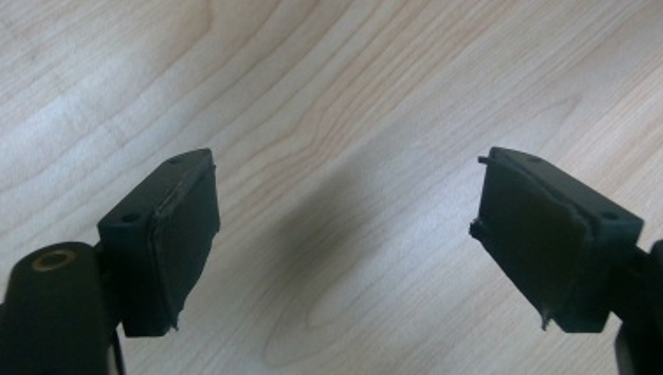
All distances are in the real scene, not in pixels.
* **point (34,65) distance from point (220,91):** 2.8 inches
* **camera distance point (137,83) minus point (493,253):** 1.8 inches
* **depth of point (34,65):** 5.7 inches
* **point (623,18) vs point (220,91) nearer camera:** Point (220,91)
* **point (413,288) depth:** 6.1 inches
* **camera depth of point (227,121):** 5.9 inches
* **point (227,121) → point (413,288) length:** 4.0 inches
